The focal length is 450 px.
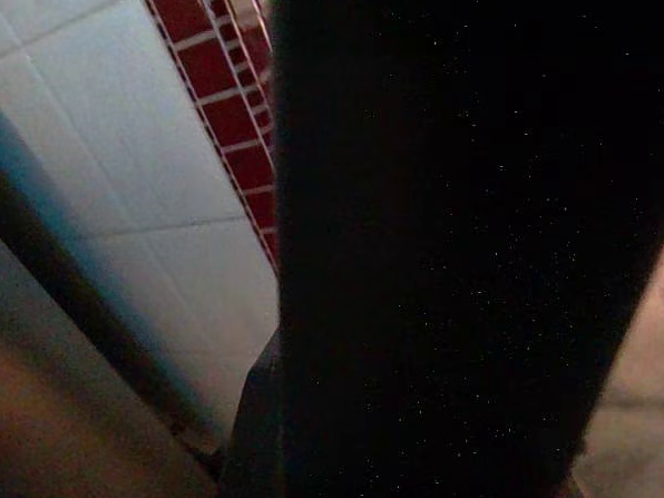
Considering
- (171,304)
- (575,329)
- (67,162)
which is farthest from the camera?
(171,304)

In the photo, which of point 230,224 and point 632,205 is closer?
point 632,205

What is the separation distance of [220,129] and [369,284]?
392 millimetres

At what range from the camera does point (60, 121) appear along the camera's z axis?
19.69 inches

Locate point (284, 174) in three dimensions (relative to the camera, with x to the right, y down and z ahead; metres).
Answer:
(-0.006, -0.010, 0.060)

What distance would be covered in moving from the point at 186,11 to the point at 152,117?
128 millimetres

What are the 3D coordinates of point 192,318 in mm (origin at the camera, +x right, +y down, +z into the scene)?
(-203, 100, 655)

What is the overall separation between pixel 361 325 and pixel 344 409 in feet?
0.04

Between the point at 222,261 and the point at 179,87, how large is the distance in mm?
212

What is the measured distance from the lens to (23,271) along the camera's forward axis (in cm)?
52.9

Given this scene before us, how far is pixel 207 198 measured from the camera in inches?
19.42

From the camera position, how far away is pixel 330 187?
0.06m

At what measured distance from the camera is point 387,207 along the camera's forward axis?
63 mm

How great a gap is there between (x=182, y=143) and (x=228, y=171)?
0.06 m

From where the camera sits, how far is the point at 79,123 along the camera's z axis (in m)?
0.49

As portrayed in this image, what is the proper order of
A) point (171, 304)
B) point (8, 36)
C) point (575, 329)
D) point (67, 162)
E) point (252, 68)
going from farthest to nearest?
point (171, 304), point (67, 162), point (8, 36), point (252, 68), point (575, 329)

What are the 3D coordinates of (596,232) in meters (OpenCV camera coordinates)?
(0.037, -0.002, 0.063)

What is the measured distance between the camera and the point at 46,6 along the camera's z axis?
1.366 feet

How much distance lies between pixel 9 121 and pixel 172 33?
29.2 cm

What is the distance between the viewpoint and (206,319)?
2.108 feet

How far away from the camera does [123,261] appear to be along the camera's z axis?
2.050ft

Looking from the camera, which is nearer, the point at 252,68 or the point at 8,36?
the point at 252,68

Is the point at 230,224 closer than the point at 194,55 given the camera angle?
No
